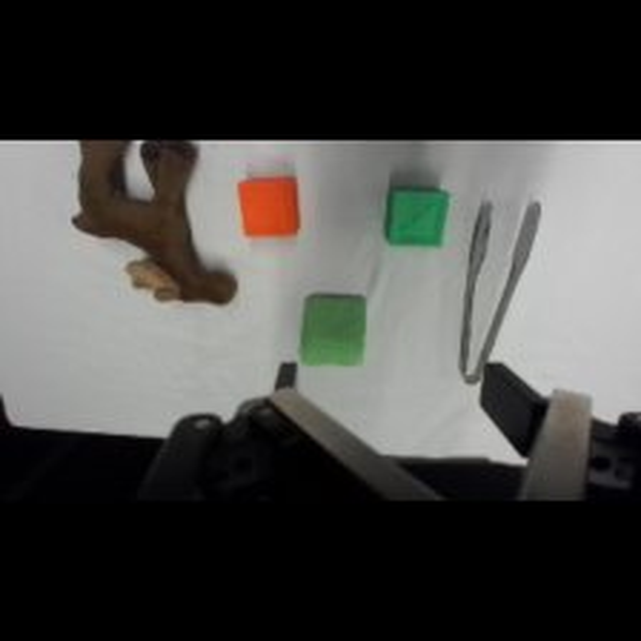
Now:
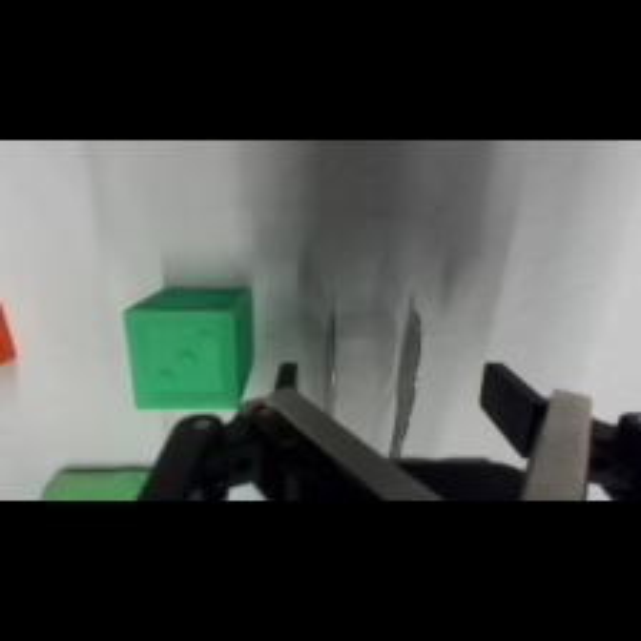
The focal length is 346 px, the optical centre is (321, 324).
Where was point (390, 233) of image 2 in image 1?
[525, 155]
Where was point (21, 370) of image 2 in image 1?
[301, 235]
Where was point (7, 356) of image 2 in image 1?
[299, 225]
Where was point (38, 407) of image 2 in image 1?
[305, 258]
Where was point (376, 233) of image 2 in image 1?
[516, 155]
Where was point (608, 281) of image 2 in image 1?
out of view
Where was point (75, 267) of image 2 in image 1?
[342, 174]
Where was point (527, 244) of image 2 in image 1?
[609, 162]
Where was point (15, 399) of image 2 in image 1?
[294, 252]
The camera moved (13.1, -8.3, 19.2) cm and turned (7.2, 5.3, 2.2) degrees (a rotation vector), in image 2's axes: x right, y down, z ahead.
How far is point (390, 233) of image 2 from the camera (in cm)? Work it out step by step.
In image 1: (525, 155)
Lens distortion: small
Corrected for the turn = (525, 155) rotated by (-7.2, -5.3, -2.2) degrees = (470, 206)
Parallax in x = 470 - 390 = 80 px
Pixels from centre = 470 - 321 = 149 px
Depth = (focal length * move right - pixels from centre * move ahead) / parallax = (346 * 13.1 - 149 * 19.2) / 80 = (4532.6 - 2860.8) / 80 = 1671.8 / 80 = 20.9 cm
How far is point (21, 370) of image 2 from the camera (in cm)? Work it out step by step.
In image 1: (301, 235)
Lens distortion: small
Corrected for the turn = (301, 235) rotated by (-7.2, -5.3, -2.2) degrees = (267, 281)
Parallax in x = 267 - 21 = 246 px
Pixels from centre = 267 - 321 = -54 px
Depth = (focal length * move right - pixels from centre * move ahead) / parallax = (346 * 13.1 - (-54) * 19.2) / 246 = (4532.6 - (-1036.8)) / 246 = 5569.4 / 246 = 22.6 cm
